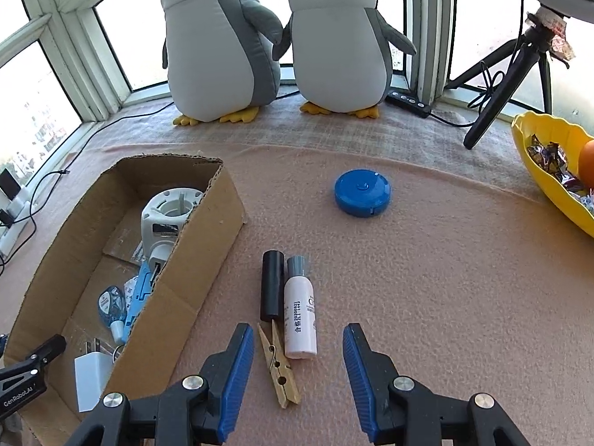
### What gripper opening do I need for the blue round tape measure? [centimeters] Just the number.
4.8

